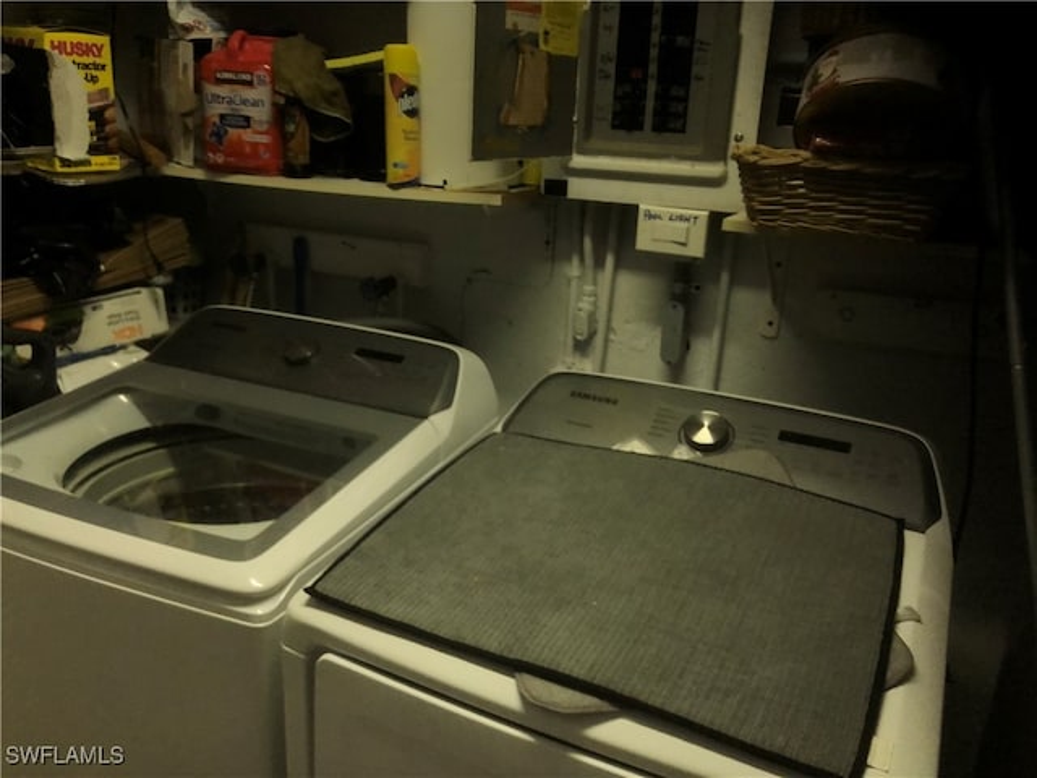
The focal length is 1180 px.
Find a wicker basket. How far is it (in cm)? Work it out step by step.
Pixel: (843, 193)
Endpoints: (742, 185), (947, 200)
Span in the image = √((947 − 742)² + (200 − 185)²) = 206 px
Real span ≈ 34.1 cm
Depth = focal length × real span / span in the image = 1180 × 34.1 / 206 = 195.3 cm
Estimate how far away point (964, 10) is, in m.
1.971
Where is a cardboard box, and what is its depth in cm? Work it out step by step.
Pixel: (177, 98)
Endpoints: (172, 39), (183, 164)
Span in the image = √((183 − 172)² + (164 − 39)²) = 125 px
Real span ≈ 27.4 cm
Depth = focal length × real span / span in the image = 1180 × 27.4 / 125 = 258.7 cm
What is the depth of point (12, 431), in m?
2.150
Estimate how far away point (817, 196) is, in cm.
198.2
